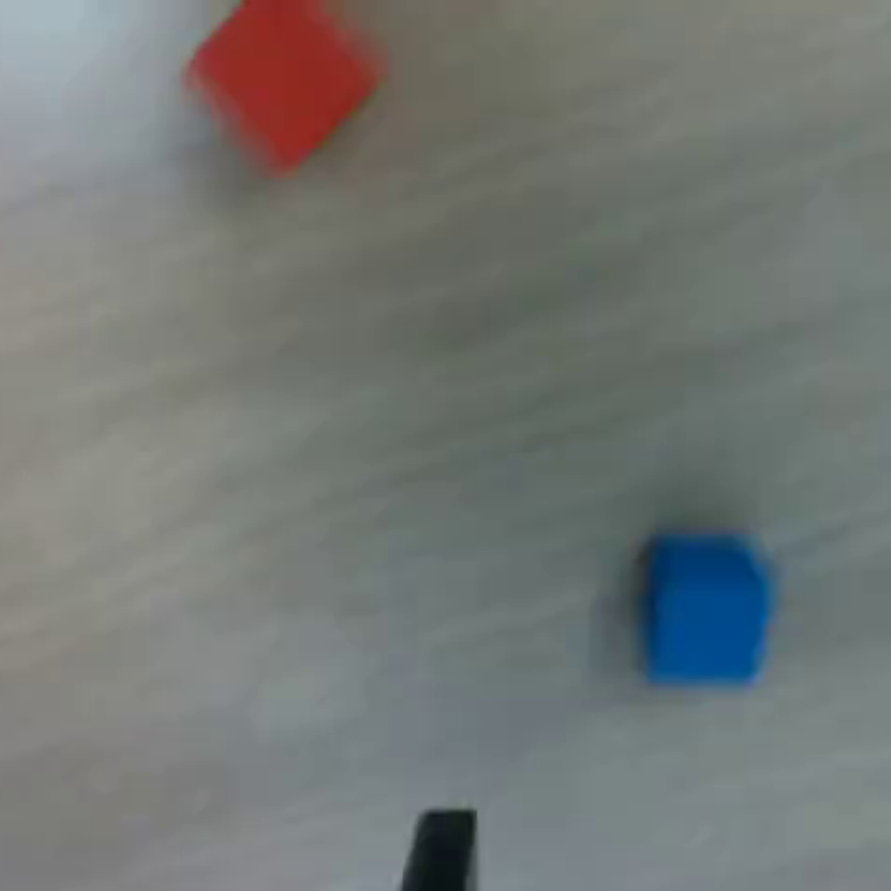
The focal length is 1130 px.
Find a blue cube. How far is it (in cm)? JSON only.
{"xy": [708, 604], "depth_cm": 25.6}
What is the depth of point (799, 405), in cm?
26.8
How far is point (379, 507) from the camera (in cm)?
27.1
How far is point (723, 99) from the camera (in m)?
0.245
